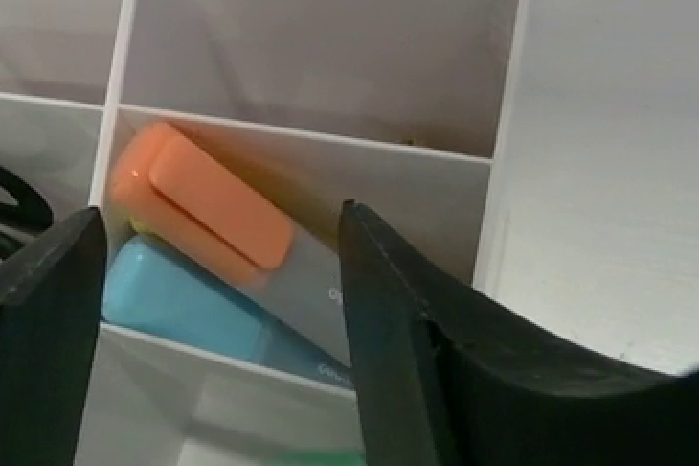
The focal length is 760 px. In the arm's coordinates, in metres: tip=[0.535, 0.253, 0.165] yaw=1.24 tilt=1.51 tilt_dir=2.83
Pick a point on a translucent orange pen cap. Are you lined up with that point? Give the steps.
Translucent orange pen cap: at (169, 181)
Spot straight below the gripper: (290, 323)
Offset right in the image: about -0.017 m
Offset up in the image: about 0.021 m
Image right, in the arm's axes = (cos(yaw), sin(yaw)) = (cos(1.24), sin(1.24)) = (0.325, 0.946)
Image up, in the arm's axes = (-sin(yaw), cos(yaw)) = (-0.946, 0.325)
Move = offset right * image right + offset up * image up = -0.017 * (0.325, 0.946) + 0.021 * (-0.946, 0.325) = (-0.025, -0.009) m
Goal = tip + move = (0.535, 0.253) + (-0.025, -0.009) = (0.510, 0.244) m
Length of the move = sqrt((-0.025)^2 + (-0.009)^2) = 0.027 m
Lined up (within 0.02 m)? 0.027 >= 0.02, so no
